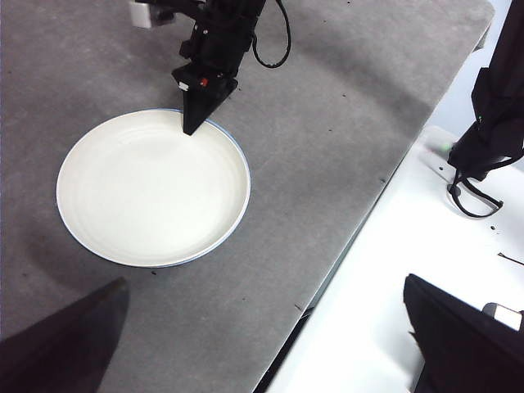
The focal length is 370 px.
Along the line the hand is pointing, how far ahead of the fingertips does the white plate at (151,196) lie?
around 0.303 m
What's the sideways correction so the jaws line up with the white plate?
left by 0.137 m
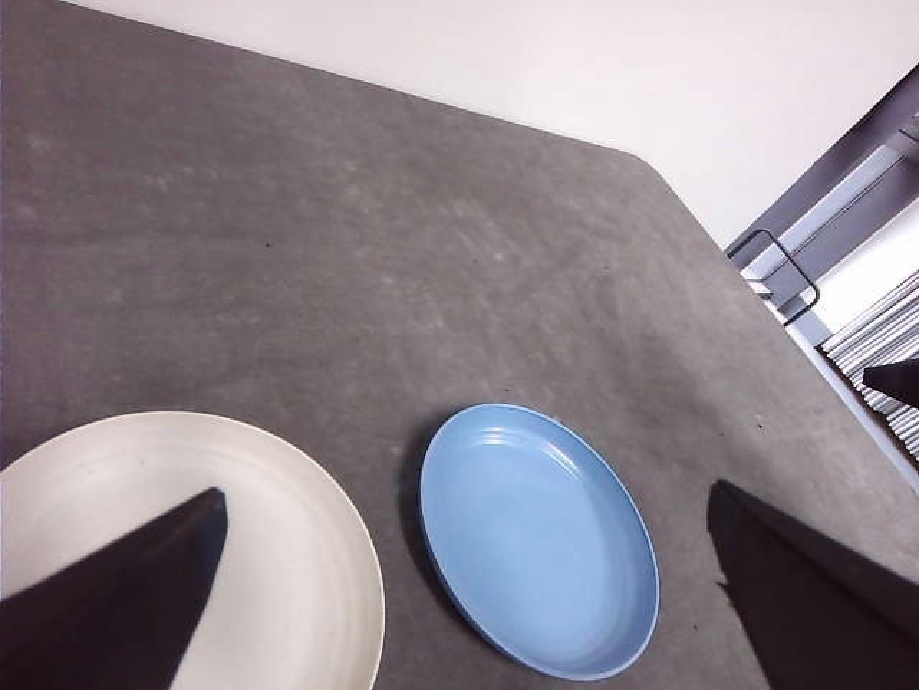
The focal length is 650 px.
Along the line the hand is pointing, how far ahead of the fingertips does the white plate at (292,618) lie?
around 0.172 m
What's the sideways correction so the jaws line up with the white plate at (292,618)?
left by 0.096 m
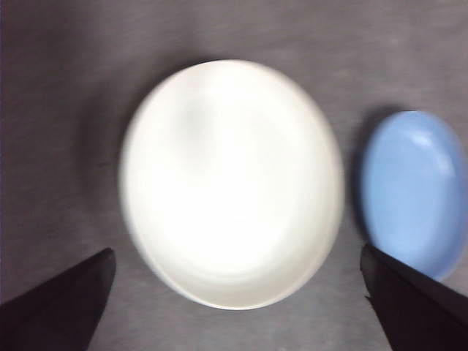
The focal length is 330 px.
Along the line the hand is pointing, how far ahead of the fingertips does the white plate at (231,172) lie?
around 0.170 m
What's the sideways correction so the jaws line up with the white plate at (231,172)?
left by 0.008 m
